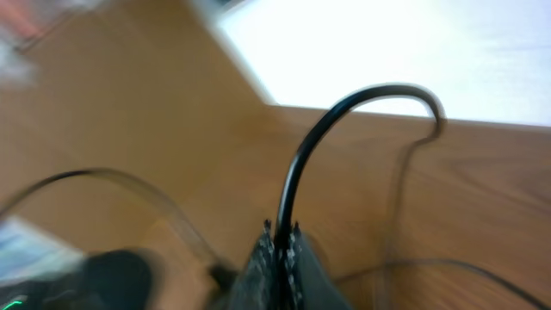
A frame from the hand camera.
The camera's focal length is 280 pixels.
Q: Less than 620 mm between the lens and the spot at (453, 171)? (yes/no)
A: Yes.
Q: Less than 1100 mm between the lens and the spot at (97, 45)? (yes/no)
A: Yes.
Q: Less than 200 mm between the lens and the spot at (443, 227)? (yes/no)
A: No.
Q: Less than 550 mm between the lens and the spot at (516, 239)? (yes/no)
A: Yes.
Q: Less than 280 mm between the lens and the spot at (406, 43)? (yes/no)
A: No.
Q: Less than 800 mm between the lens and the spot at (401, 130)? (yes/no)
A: Yes.
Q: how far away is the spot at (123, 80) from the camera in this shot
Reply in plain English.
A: The camera sees the spot at (123, 80) at a depth of 824 mm.
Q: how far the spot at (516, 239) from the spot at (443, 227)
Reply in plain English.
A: The estimated distance from the spot at (443, 227) to the spot at (516, 239) is 80 mm.
